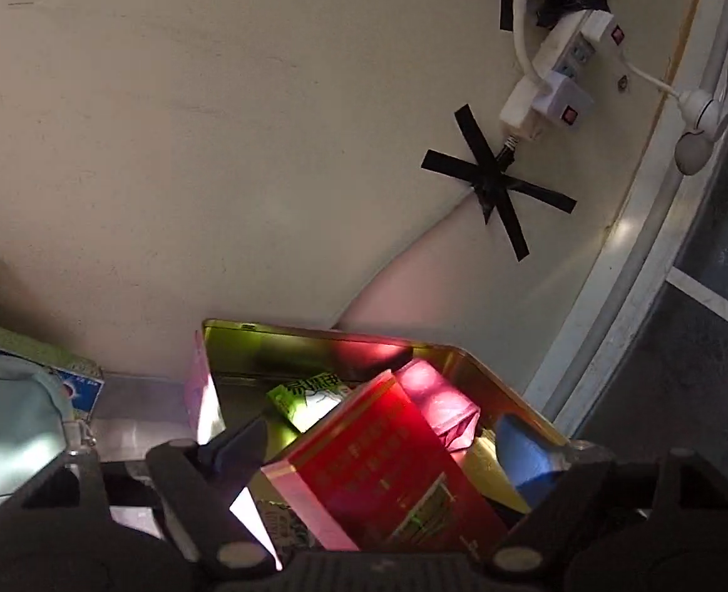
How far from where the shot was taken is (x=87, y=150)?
0.28 m

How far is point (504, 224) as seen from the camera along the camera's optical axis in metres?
0.49

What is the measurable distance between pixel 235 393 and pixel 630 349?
53.1 centimetres

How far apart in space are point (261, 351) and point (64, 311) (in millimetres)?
180

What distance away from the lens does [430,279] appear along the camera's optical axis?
47.8cm

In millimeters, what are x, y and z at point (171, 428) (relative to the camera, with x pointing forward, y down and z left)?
(332, 102, 151)

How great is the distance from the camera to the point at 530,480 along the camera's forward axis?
0.11 m

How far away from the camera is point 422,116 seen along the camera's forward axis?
384 millimetres

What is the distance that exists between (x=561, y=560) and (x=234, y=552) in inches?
2.00

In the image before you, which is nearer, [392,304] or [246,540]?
[246,540]

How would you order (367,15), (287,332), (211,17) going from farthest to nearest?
(287,332), (367,15), (211,17)

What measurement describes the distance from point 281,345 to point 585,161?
1.334ft

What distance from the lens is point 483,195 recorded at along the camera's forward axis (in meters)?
0.45

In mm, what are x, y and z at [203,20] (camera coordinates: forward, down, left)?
(273, -193, 113)

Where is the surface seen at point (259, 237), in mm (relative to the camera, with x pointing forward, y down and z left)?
(374, -48, 86)

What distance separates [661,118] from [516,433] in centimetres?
60.8

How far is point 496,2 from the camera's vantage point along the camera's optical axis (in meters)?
0.35

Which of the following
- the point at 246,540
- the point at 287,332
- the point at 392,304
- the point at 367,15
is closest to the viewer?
the point at 246,540

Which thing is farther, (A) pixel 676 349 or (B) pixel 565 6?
(A) pixel 676 349

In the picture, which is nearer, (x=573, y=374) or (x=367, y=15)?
(x=367, y=15)

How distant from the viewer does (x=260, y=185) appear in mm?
354

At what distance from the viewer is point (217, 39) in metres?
0.28

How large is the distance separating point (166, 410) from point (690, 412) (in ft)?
2.02
